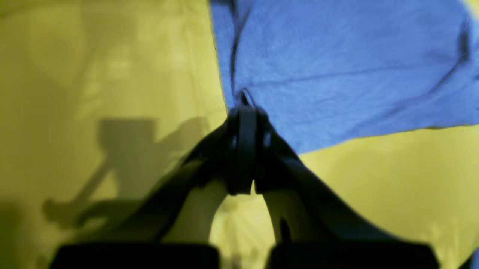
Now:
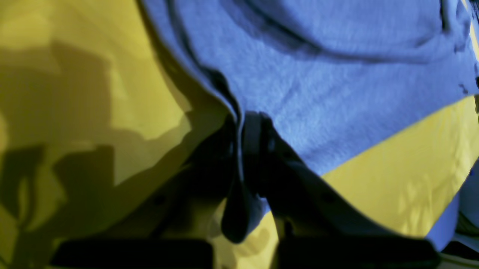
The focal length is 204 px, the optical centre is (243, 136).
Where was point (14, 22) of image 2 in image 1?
[172, 112]
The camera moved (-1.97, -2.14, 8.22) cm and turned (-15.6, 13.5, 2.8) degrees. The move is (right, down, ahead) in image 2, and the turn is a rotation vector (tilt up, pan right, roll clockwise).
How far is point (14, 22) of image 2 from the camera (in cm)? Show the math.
In image 1: (172, 112)
Lens distortion: too large to triangulate
Estimated depth ≈ 8.1 cm
